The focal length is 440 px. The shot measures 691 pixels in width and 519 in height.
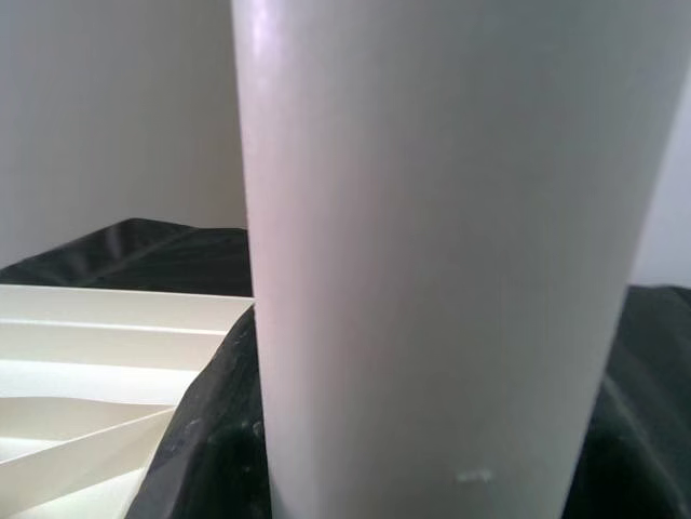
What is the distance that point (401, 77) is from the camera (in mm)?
41

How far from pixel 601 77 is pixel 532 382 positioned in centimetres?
3.5

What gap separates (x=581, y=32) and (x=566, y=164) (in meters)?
0.012

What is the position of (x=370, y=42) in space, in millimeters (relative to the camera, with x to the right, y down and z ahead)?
(2, -20, 41)

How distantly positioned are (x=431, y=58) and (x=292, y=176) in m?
0.019

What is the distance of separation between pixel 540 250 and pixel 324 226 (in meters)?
0.024

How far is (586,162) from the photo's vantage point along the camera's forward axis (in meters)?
0.045

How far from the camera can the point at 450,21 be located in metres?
0.040

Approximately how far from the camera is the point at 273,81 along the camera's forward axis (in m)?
0.047

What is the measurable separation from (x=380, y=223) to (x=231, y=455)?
0.037m

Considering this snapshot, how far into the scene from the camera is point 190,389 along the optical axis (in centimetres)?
6.7

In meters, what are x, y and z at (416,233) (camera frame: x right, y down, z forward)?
(0.007, -0.003, 0.046)

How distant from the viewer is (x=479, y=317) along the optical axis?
49 mm

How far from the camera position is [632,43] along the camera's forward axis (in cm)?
4.2

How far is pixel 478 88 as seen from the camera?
4.1 cm

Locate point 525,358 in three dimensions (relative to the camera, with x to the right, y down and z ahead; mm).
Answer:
(22, 12, 52)

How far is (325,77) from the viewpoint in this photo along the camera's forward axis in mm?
43
